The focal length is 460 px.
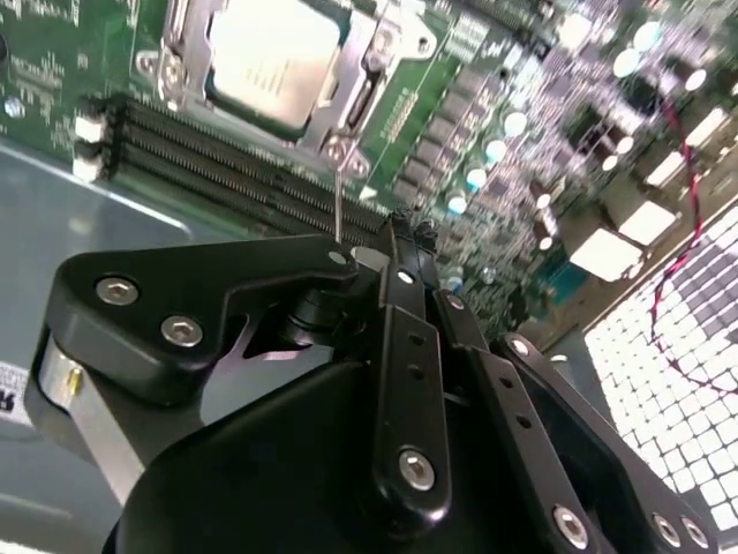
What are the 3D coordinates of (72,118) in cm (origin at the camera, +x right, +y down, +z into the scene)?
(-13.0, -6.9, 20.0)

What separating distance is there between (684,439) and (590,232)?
0.079 m

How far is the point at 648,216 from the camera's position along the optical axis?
0.170 meters

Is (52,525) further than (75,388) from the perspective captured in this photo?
Yes

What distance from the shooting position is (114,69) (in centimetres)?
18.5

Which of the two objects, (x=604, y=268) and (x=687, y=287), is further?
(x=604, y=268)

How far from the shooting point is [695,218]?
14.9 centimetres

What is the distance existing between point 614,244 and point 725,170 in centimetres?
4.4

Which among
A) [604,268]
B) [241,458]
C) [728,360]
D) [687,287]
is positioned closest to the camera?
[241,458]

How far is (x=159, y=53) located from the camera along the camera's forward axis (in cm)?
17.7

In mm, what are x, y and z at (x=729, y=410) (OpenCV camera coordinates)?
(106, 39, 132)

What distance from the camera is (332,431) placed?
2.80 inches

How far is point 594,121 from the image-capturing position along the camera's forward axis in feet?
0.580

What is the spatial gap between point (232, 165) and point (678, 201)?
18.3 centimetres

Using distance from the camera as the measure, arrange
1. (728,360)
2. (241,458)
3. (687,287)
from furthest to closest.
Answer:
(687,287) → (728,360) → (241,458)

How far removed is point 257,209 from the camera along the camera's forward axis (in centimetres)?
21.8

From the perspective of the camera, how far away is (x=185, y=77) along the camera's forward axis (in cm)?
17.7

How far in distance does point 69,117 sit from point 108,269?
16.8cm

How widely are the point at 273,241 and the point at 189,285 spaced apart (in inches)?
1.10

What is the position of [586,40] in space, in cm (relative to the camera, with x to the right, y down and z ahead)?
(7.8, -8.3, 16.1)

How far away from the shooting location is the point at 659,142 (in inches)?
6.95

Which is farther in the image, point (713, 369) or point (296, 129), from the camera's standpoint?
point (296, 129)

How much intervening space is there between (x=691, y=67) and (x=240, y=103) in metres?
0.165
